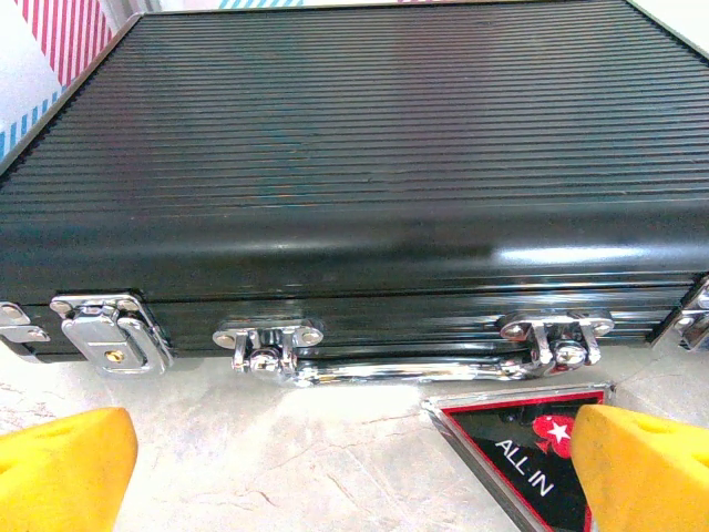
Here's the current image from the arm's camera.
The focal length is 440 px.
Q: Camera-to-surface at [554, 96] range? Use a full sentence.
A: The distance between the camera and the surface at [554, 96] comes out to 0.171 m.
Q: Which is nearer in depth, the surface at [496, 388] or the surface at [623, 231]? Use a full sentence.
A: Of the surface at [496, 388] and the surface at [623, 231], the lower depth value goes to the surface at [623, 231].
Q: distance between the surface at [623, 231] and the surface at [676, 442]? Use a full sentence.
A: The distance separating the surface at [623, 231] and the surface at [676, 442] is roughly 0.068 m.
Q: depth of the surface at [123, 443]
Use a full sentence.
A: In this image, the depth of the surface at [123, 443] is roughly 0.091 m.
